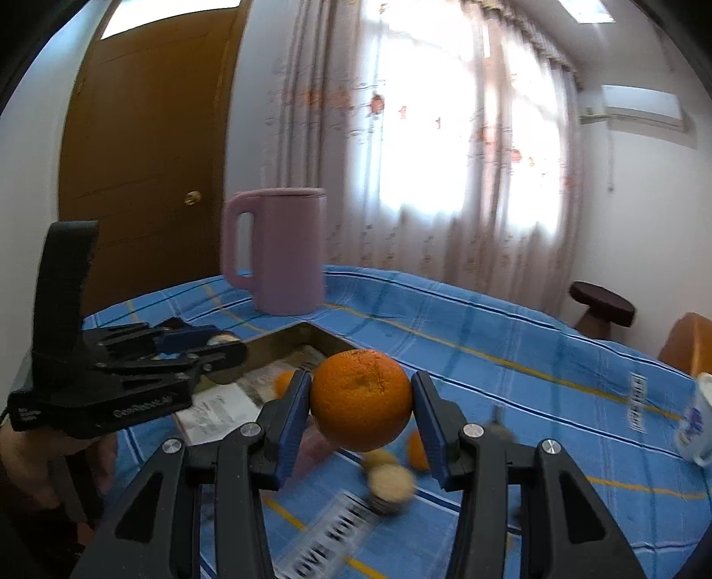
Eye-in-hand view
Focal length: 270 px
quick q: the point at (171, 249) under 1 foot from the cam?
no

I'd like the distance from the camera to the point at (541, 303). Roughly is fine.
6 feet

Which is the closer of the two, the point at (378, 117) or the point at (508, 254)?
the point at (378, 117)

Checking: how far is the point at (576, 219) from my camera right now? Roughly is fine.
5 feet

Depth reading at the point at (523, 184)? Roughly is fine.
5 feet

